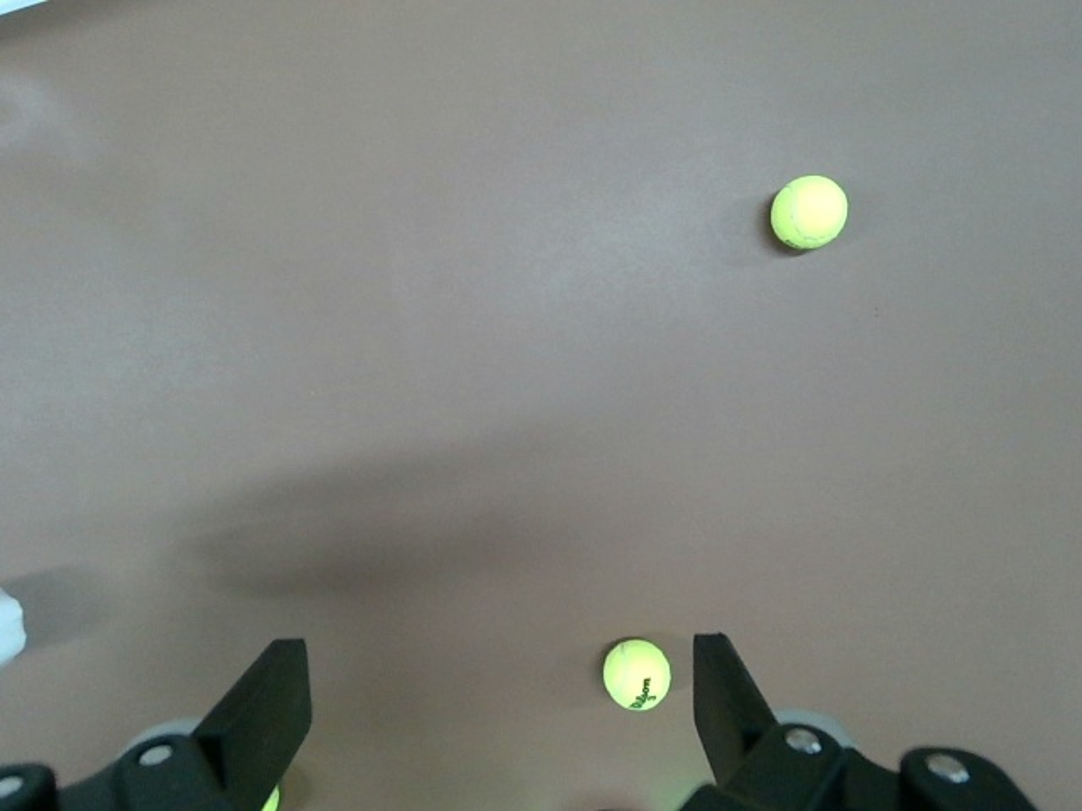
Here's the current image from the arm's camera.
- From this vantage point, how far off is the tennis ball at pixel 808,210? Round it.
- roughly 23 inches
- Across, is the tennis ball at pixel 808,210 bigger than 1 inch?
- yes
